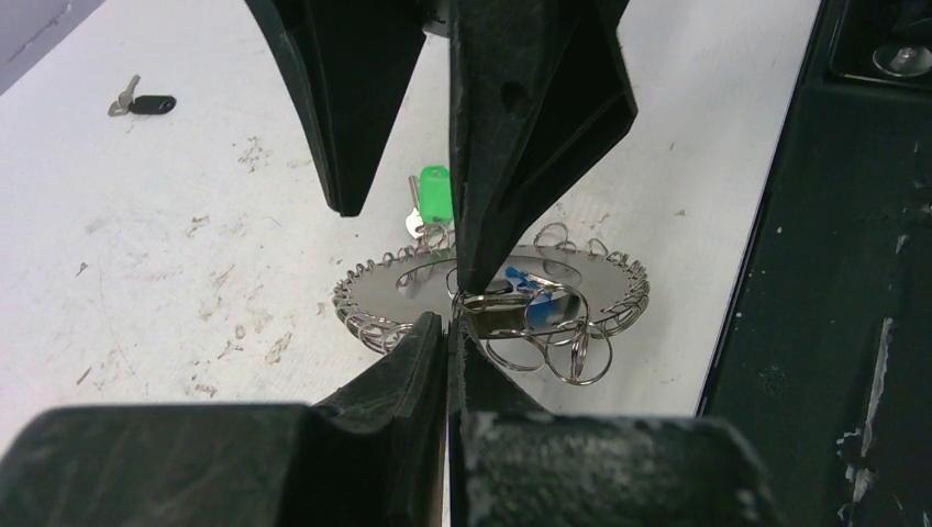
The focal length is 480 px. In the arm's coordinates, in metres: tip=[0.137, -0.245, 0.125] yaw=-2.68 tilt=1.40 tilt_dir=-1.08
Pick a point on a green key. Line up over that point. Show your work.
Green key: pixel (435, 194)
Going straight down, the gripper lands at: (495, 408)
Error right in the picture ≈ -0.036 m
Error up in the picture ≈ 0.137 m
Picture right, in the arm's axes = (cos(yaw), sin(yaw)) = (cos(-2.68), sin(-2.68)) = (-0.895, -0.445)
Picture up, in the arm's axes = (-sin(yaw), cos(yaw)) = (0.445, -0.895)
Move = error right × picture right + error up × picture up = -0.036 × (-0.895, -0.445) + 0.137 × (0.445, -0.895) = (0.093, -0.107) m
Target = tip + move = (0.137, -0.245) + (0.093, -0.107) = (0.230, -0.352) m
Length of the move = √(0.093² + (-0.107)²) = 0.142 m
Lined up already (within 0.02 m)? 0.142 ≥ 0.02, so no
